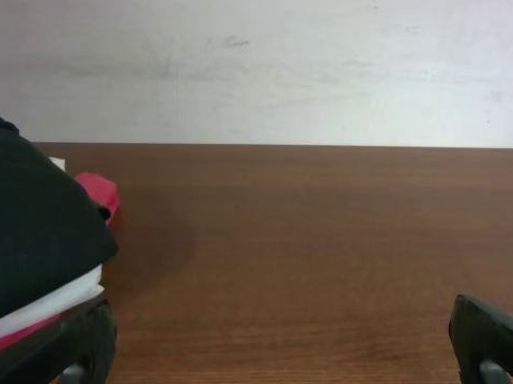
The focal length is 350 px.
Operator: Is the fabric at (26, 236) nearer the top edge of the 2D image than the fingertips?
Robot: Yes
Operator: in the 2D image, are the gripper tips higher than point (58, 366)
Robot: Yes
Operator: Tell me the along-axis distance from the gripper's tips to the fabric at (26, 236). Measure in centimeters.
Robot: Approximately 12.5cm
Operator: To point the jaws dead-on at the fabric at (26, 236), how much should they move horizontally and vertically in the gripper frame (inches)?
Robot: Left: 6.9in, down: 2.2in
